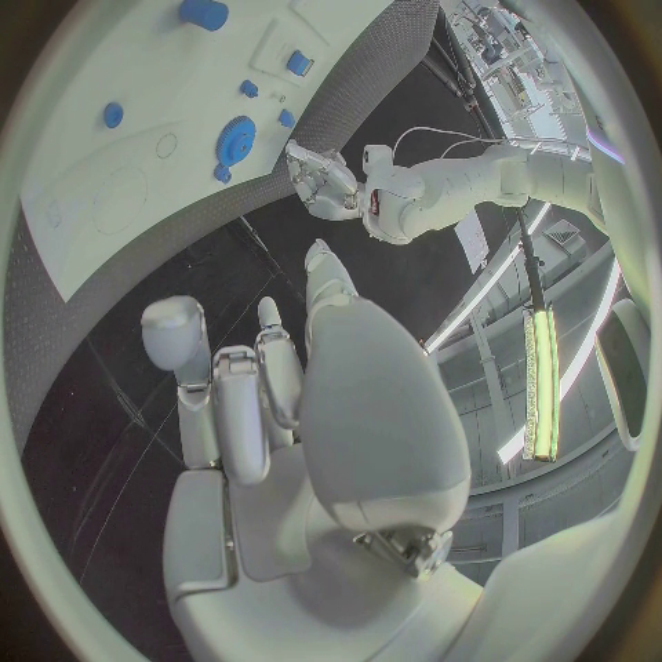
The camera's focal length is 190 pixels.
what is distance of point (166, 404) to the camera 53.4 centimeters
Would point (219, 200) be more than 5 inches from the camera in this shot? yes
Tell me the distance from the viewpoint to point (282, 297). 100.1 centimeters
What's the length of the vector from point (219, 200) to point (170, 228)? 11.1 centimeters
